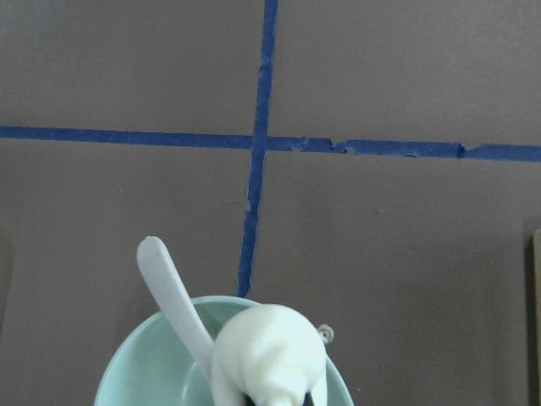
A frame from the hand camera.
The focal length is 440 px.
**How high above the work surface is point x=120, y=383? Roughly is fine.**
2 inches

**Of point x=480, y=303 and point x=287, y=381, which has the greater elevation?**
point x=287, y=381

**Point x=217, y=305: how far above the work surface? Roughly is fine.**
2 inches

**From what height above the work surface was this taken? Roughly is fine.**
11 inches

